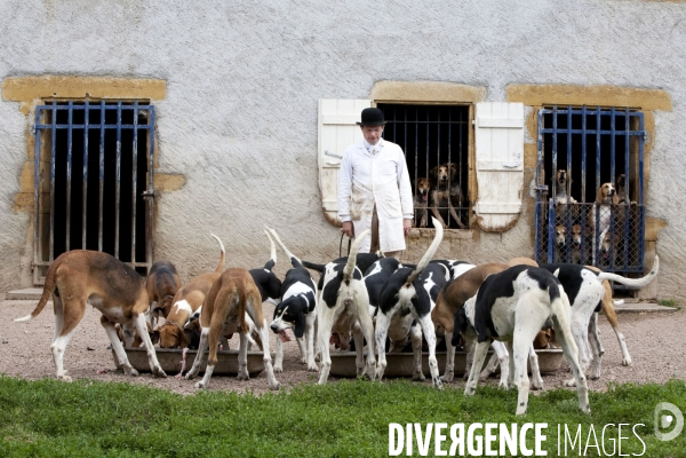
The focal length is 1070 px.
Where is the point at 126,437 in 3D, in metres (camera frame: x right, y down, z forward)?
(-1.22, 1.18, 6.07)

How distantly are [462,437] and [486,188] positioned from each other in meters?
7.38

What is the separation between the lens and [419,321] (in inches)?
322

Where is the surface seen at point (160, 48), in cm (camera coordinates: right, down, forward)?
(-219, -216, 1289)

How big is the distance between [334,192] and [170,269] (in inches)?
124

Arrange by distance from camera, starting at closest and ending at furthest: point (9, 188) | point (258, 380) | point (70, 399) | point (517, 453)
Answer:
point (517, 453), point (70, 399), point (258, 380), point (9, 188)

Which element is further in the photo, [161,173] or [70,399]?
[161,173]

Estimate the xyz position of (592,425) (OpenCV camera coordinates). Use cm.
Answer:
(147, 116, 634)

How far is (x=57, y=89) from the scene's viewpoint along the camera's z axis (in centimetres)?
1285

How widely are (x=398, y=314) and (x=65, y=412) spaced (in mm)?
2815

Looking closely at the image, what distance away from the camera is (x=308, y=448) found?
19.1ft

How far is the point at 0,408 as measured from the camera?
6727 mm

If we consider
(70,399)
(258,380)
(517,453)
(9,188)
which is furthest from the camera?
(9,188)

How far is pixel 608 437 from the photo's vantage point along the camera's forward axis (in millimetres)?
6102

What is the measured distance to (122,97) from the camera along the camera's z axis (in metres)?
12.9

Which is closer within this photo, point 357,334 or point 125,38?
point 357,334

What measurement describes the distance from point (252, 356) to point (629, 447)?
3665 millimetres

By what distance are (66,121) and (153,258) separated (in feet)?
8.52

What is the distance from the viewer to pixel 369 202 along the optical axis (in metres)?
10.1

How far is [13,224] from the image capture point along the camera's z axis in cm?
1282

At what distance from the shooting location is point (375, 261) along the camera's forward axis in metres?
9.24

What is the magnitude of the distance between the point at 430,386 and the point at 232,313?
163cm

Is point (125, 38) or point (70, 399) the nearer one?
point (70, 399)
